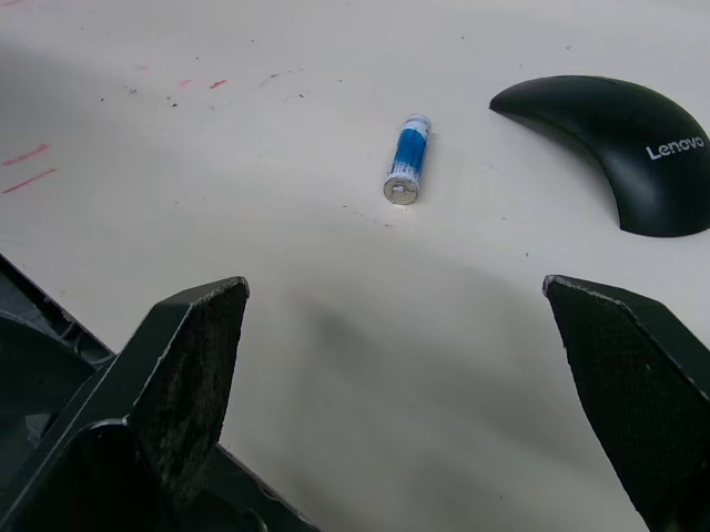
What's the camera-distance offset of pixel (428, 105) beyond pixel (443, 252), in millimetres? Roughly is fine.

It's 65 mm farther away.

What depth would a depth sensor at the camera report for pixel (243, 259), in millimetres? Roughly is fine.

About 155 mm.

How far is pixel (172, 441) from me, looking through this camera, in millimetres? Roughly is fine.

I'd say 63 mm.

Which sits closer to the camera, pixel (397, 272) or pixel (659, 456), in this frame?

Pixel (659, 456) is closer.

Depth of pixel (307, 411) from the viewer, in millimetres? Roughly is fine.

The camera is 118 mm from pixel (307, 411).

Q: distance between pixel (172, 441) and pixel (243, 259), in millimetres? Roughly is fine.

I'd say 97 mm.

